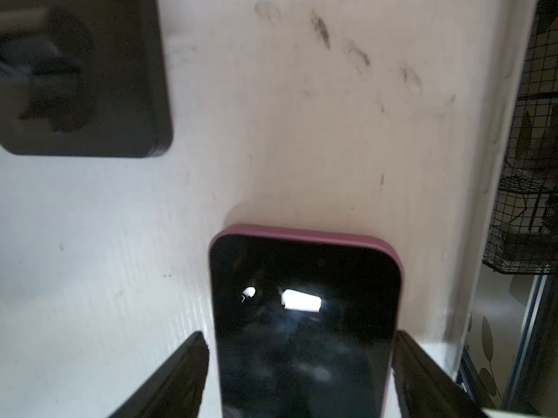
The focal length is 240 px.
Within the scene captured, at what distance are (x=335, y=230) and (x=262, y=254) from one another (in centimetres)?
2.8

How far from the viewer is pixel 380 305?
8.3cm

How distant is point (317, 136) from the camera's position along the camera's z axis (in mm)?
83

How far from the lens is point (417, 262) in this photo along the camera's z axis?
0.283ft

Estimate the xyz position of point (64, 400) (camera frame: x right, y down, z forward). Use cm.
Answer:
(-12.2, 10.3, 15.4)

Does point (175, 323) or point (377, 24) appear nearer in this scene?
point (377, 24)

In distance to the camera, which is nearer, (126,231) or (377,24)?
(377,24)

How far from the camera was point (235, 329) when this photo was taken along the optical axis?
0.10m

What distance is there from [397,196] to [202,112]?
74mm

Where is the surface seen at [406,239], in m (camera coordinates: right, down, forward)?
(0.047, 0.010, 0.085)

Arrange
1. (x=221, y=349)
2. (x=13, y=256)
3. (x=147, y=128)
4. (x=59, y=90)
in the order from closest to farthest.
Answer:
1. (x=59, y=90)
2. (x=147, y=128)
3. (x=221, y=349)
4. (x=13, y=256)

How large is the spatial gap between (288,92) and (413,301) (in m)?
0.09

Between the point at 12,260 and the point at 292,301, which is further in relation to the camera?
the point at 12,260

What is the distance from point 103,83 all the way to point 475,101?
0.390 feet

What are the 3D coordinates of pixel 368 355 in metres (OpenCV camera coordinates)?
(0.034, 0.052, 0.090)

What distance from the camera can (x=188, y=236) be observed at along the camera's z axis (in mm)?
105

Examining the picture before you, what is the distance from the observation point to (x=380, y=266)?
79 millimetres

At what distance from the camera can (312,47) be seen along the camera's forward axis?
0.250 ft

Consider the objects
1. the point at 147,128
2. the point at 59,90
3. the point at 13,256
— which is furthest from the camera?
the point at 13,256

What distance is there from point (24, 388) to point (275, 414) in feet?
0.51

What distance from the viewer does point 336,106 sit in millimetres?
79

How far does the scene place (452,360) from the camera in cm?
9.0

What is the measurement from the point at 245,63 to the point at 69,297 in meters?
0.13
